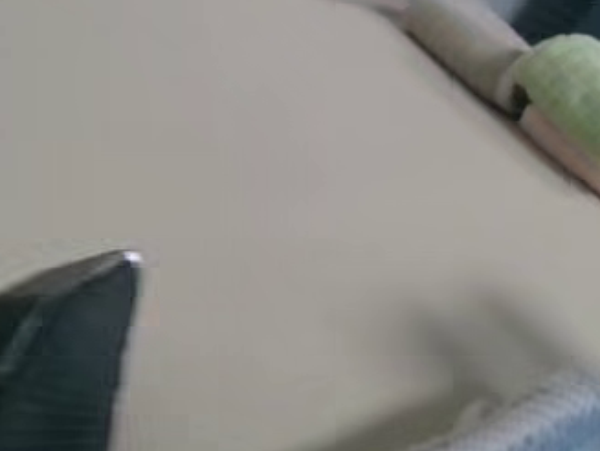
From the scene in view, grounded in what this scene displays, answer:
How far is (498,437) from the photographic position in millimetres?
172

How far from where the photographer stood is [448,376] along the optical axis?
226 mm

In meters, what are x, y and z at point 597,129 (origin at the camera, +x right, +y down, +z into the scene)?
(0.215, -0.070, 0.512)

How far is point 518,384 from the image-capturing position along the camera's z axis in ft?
0.812

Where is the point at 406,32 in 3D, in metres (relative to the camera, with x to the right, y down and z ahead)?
(0.091, -0.167, 0.615)

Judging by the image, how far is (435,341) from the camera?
0.239 meters

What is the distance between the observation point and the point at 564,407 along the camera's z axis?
19.3 cm

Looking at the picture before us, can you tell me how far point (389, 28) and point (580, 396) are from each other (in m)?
0.442

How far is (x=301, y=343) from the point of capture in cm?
19.9

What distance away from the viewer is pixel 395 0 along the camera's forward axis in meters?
0.703

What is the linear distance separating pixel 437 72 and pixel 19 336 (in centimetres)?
53.0

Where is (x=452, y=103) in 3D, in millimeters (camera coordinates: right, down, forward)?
(109, -87, 512)

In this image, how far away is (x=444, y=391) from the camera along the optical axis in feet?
0.715

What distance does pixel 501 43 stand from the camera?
1.865 ft
